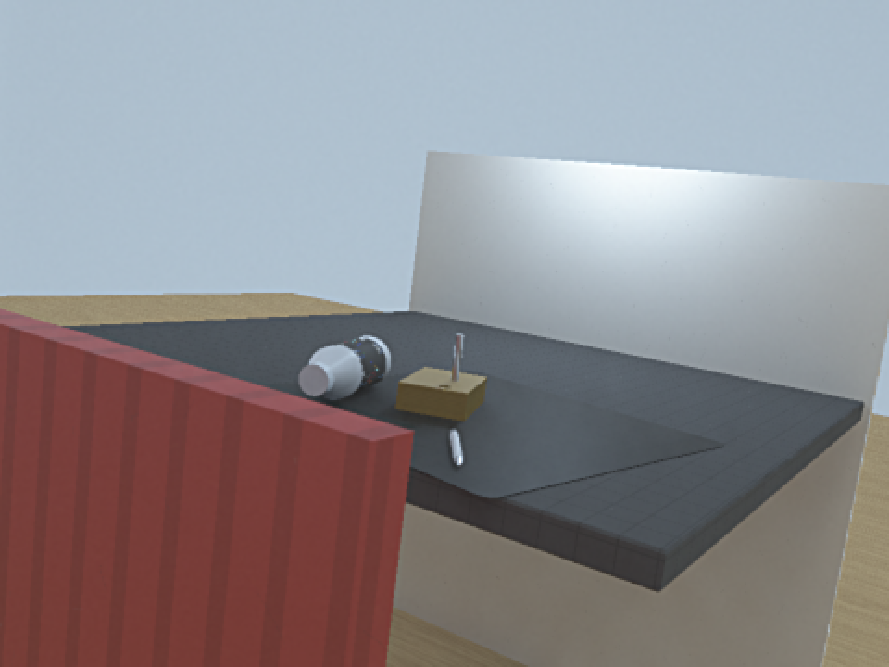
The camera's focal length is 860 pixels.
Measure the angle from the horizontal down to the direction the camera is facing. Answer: 8°
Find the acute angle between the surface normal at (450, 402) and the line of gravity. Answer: 90°
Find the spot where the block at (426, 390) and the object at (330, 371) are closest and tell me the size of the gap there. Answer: 3.5 cm
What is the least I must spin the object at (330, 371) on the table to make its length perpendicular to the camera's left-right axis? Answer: 15°
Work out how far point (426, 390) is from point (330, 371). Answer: 9.5 cm
